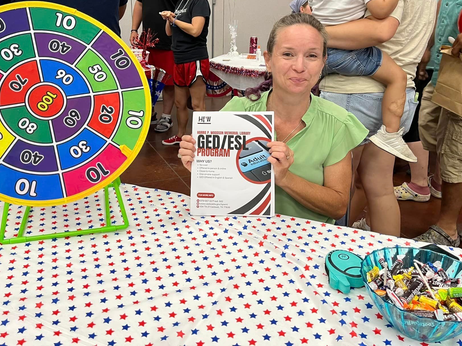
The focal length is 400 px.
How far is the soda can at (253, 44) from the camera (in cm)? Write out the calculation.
Edges: (254, 36), (253, 54)
Physical size ≈ 18.7 cm
Size in pixels = √((254 − 253)² + (54 − 36)²) = 18 px
Depth = focal length × physical size ÷ size in pixels = 400 × 18.7 ÷ 18 = 415.6 cm
